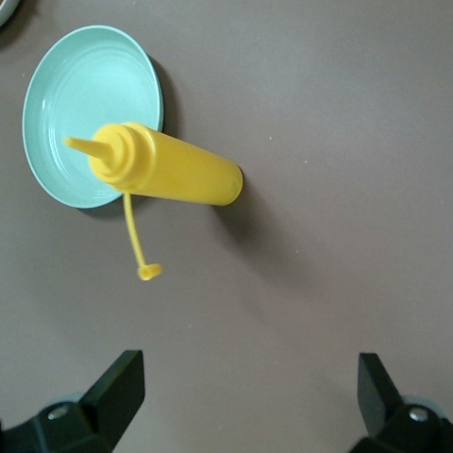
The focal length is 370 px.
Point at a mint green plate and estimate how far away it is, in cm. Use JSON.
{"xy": [94, 80], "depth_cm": 41.8}
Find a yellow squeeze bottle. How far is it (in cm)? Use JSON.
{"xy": [141, 160], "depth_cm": 22.9}
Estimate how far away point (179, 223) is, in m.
0.387
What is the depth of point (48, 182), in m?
0.424
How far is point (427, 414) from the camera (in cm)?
10.2
